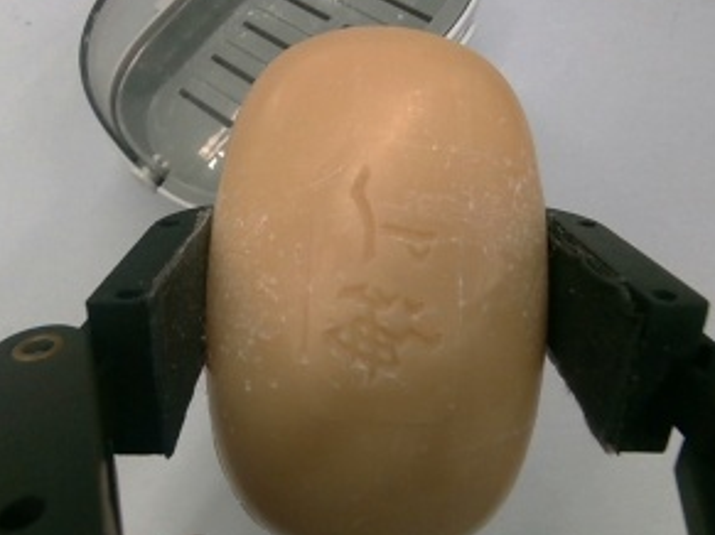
Q1. Please estimate how far the surface at <318, 376> lies from the dish at <187, 74>. A rough figure will do. Tell me briefly.
A1. 5 in

Q2. For this image, determine the depth of the dish at <187, 74>. A rough figure will do. Tell me briefly.
A2. The depth is 7 in.

Q3. Give an estimate of the distance between the surface at <185, 263> and the surface at <630, 388>. A rough figure will do. Tell me briefly.
A3. I get 3 in.

Q4. how far is it the surface at <701, 200> to the surface at <224, 433>
A rough figure will do. Tell me briefly.
A4. Best guess: 8 in.

Q5. Is the surface at <470, 241> less than 5 in from the camera?
A5. Yes.

Q6. Checking: how far is the surface at <185, 263> from my camera right now? A rough figure will do. Tell me briefly.
A6. That's 3 in.

Q7. For this image, determine the depth of the surface at <318, 376>. A rough figure will do. Tell me briefly.
A7. Approximately 3 in.

